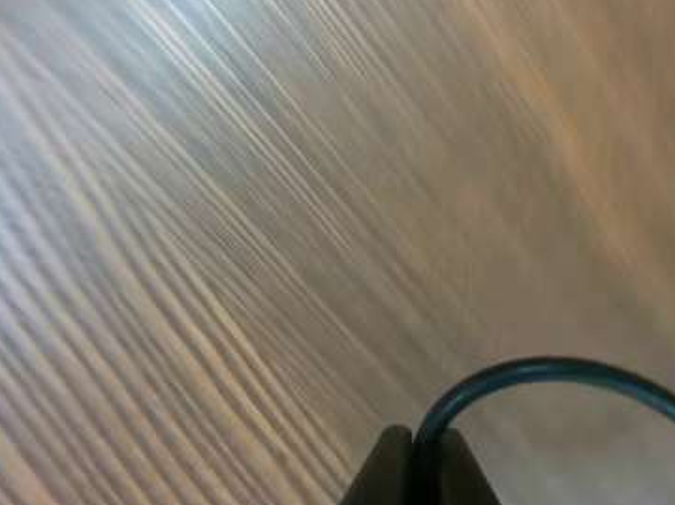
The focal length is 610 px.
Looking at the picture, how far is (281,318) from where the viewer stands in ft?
0.689

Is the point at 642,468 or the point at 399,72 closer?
the point at 399,72

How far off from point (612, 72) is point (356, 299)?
12.2 cm

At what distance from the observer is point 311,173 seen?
20.5 centimetres

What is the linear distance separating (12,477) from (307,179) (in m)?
0.134

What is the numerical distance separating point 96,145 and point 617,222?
0.179 m

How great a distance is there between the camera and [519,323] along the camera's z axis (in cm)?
21.5

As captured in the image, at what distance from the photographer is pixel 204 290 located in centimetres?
20.8

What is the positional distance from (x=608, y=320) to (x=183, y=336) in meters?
0.151

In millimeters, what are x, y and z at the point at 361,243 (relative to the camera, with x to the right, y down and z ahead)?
(9, -3, 209)

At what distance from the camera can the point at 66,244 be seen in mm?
204

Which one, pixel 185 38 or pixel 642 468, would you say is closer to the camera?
pixel 185 38

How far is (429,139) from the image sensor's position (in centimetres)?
20.6

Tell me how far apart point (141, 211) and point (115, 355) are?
48 millimetres

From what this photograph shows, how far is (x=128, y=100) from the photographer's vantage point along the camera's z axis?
200mm

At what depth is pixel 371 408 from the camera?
21.5 cm

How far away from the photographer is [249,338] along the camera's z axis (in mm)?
210

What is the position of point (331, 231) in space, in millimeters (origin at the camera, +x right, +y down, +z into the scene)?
(-1, -7, 208)

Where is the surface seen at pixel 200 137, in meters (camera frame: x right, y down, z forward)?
(-0.043, -0.037, 0.202)

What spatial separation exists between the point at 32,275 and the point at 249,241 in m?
0.066
